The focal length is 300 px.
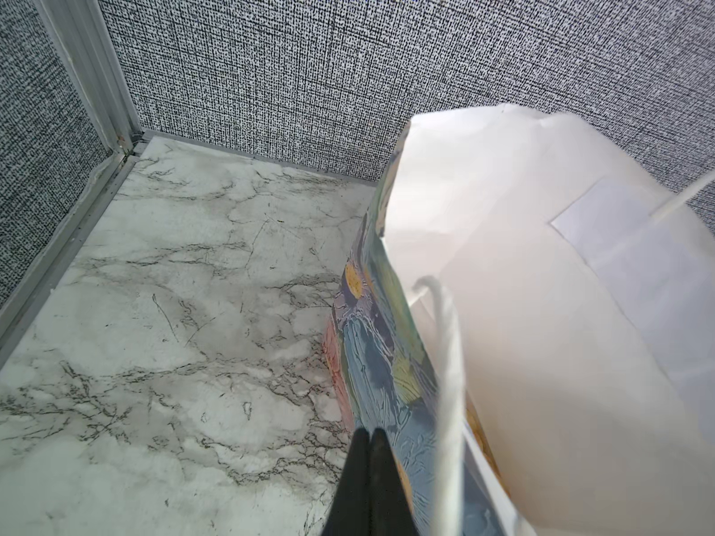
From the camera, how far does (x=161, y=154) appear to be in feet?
1.38

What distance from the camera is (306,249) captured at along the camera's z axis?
1.305 ft

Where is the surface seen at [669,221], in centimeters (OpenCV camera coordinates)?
(15.5, -2.2, 14.7)

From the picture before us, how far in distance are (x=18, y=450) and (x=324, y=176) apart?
0.42m

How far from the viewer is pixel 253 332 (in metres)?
0.32

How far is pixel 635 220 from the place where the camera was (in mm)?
152

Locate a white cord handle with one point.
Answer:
(447,371)

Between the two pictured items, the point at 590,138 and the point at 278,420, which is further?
the point at 278,420

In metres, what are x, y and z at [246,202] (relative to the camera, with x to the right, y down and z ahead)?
(-0.152, -0.084, 0.414)

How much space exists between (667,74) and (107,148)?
0.77 m

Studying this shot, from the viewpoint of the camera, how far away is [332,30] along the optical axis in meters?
0.37

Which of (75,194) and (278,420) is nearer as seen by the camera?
(278,420)

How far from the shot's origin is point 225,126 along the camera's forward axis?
45.6 cm

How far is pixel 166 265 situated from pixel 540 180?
0.36 m

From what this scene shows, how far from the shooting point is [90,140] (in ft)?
1.35

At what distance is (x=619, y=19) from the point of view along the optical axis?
34.7 centimetres

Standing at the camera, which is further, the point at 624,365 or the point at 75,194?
the point at 75,194

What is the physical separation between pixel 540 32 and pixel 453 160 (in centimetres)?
35.8
